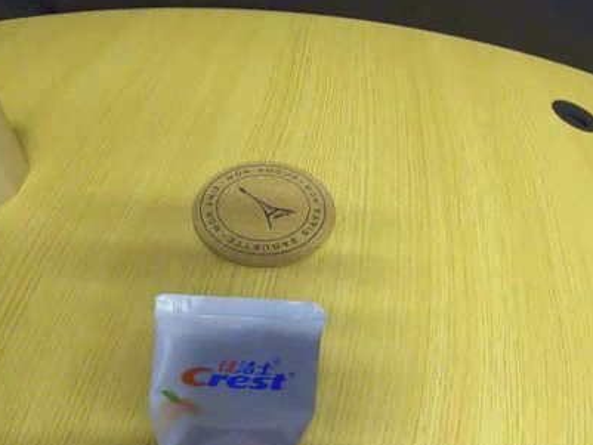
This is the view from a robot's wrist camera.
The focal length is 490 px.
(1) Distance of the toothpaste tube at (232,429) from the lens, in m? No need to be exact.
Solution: 0.12 m.
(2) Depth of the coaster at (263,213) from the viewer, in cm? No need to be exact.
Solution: 31 cm.
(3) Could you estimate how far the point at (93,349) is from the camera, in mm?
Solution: 231 mm.
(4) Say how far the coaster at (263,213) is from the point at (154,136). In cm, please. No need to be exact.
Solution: 13 cm.
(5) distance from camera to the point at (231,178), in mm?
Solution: 331 mm.
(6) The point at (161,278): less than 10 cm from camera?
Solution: No.
